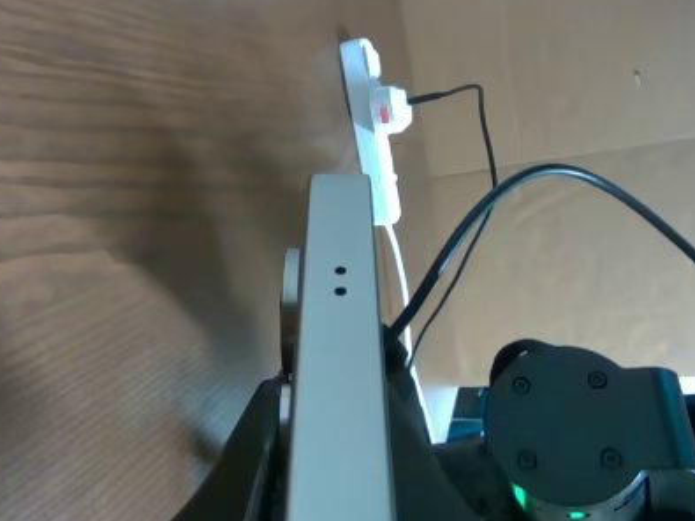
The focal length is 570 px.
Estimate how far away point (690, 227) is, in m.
0.957
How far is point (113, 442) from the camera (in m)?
0.238
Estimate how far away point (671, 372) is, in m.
0.201
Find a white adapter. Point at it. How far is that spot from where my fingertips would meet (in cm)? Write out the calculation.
Where the fingertips would meet: pixel (337, 412), depth ≈ 9.5 cm
White adapter: pixel (380, 110), depth ≈ 61.3 cm
Forward = object depth − fingertip depth = 61.3 − 9.5 = 51.8 cm
Right of the fingertips ≈ 4.1 cm
Down from the fingertips ≈ -14.1 cm
Total distance = √(forward² + right² + down²) = √(51.8² + 4.1² + (-14.1)²) = 53.8 cm
